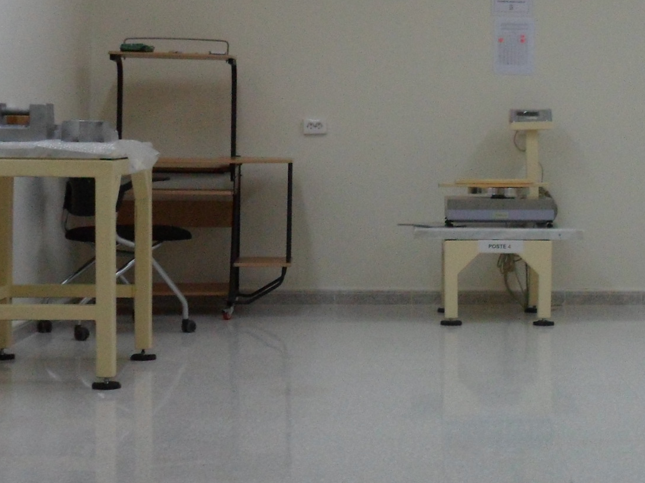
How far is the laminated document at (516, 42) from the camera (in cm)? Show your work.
Edges: (513, 19), (513, 74)
Actual size ≈ 28.8 cm
Size in pixels = 74 − 19 = 55 px
Focal length ≈ 1580 px
Distance = focal length × actual size / size in pixels = 1580 × 28.8 / 55 = 827.3 cm
